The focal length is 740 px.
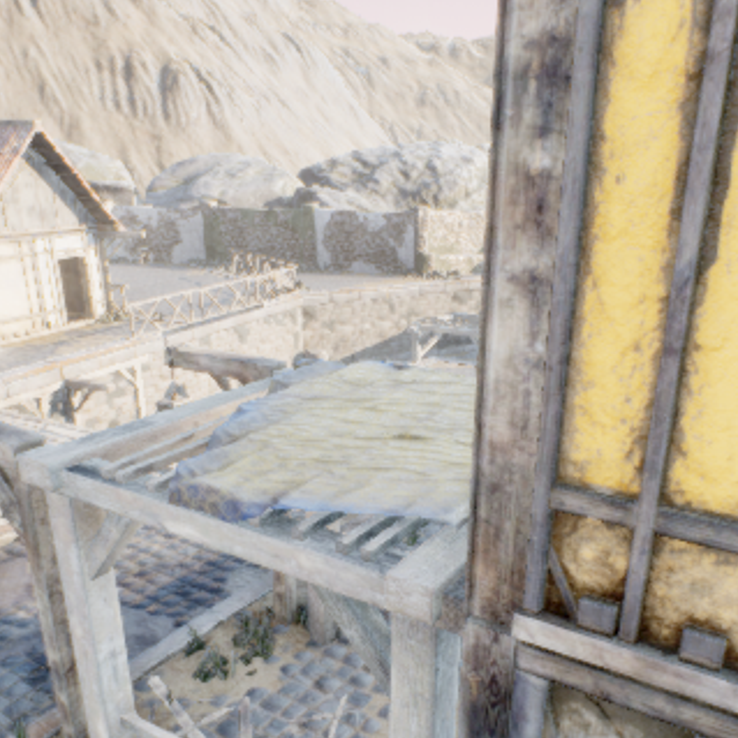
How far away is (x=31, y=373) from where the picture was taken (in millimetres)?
18943

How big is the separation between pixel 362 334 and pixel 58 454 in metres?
28.8

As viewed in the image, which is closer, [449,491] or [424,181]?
[449,491]

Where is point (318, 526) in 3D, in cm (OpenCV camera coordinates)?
(-27, 85, 386)

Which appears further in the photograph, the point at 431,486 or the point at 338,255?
the point at 338,255

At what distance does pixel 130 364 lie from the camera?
22.1 meters

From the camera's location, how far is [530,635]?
286 centimetres

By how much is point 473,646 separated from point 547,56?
2220 mm

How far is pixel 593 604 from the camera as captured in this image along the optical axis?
106 inches

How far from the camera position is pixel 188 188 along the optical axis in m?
45.7

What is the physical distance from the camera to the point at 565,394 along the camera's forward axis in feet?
8.73

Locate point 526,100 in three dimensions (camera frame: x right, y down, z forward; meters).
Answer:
(0.51, -0.85, 2.56)

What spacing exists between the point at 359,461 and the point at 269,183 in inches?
1668

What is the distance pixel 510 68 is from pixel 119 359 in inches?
811

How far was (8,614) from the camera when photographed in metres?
8.30

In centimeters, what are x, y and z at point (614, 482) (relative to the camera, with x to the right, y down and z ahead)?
(88, 42, 261)

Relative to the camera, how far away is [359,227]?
128 feet

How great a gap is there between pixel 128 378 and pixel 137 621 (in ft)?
48.9

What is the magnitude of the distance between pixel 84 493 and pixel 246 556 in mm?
1371

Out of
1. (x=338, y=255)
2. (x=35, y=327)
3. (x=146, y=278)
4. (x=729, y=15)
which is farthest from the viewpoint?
(x=338, y=255)

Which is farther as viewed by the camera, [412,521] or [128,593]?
[128,593]

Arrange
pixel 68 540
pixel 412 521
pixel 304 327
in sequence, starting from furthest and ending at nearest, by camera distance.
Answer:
pixel 304 327 > pixel 68 540 > pixel 412 521

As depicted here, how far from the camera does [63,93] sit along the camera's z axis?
2629 inches
